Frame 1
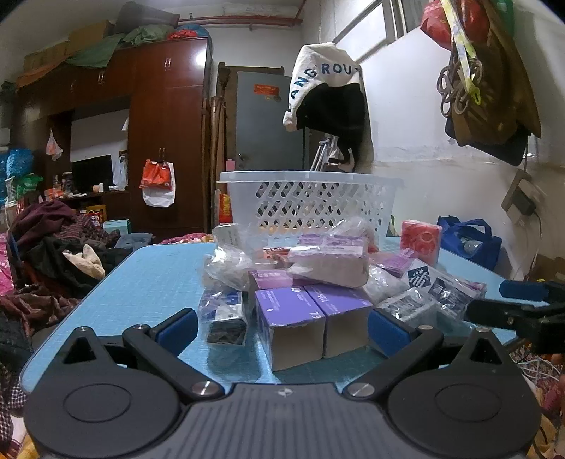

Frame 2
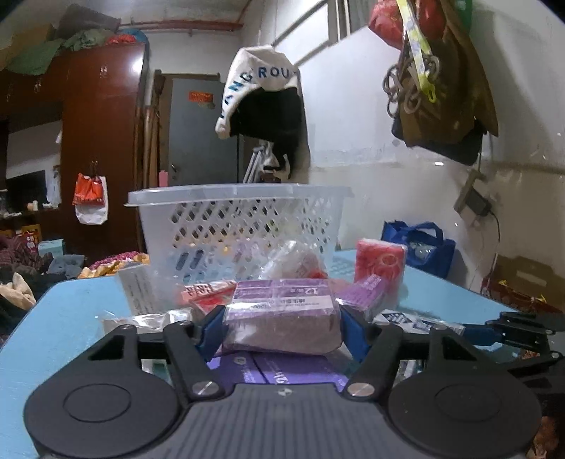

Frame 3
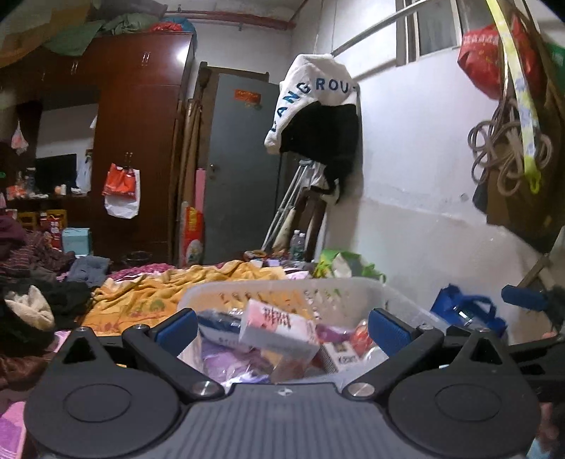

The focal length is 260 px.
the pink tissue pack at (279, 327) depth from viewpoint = 23 cm
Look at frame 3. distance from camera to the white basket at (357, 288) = 38 cm
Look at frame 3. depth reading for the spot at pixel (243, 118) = 237 cm
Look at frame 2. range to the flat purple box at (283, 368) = 13 cm
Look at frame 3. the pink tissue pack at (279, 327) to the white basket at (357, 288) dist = 19 cm
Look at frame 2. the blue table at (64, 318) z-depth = 22 cm
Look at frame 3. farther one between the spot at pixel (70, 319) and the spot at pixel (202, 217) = The spot at pixel (202, 217)
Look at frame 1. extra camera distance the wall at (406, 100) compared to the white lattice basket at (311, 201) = 64 cm
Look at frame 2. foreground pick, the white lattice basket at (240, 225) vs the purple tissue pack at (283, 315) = The purple tissue pack
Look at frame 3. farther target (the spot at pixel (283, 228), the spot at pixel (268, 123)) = The spot at pixel (268, 123)
